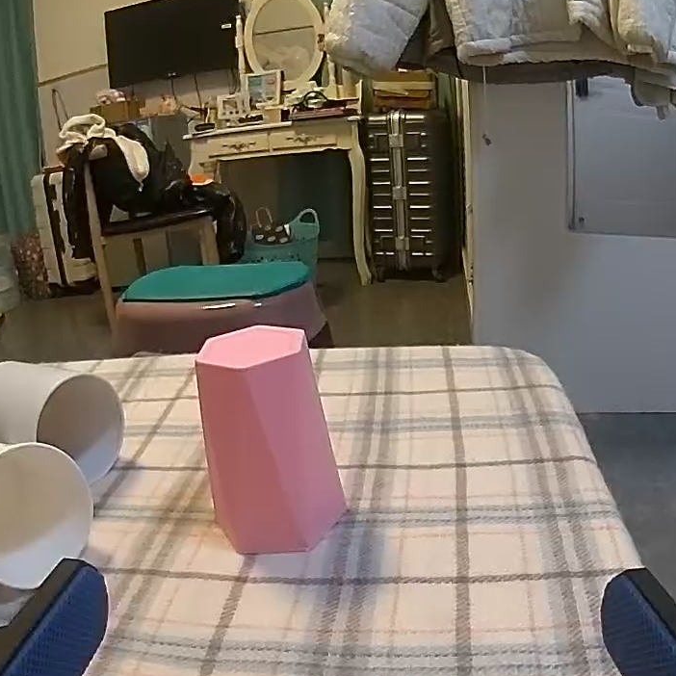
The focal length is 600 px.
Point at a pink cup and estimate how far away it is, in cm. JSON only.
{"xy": [267, 443], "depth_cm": 25.8}
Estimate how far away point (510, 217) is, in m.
1.214
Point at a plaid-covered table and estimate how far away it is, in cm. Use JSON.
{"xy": [454, 616], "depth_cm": 23.5}
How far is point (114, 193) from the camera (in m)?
1.809
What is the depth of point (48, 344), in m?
2.185
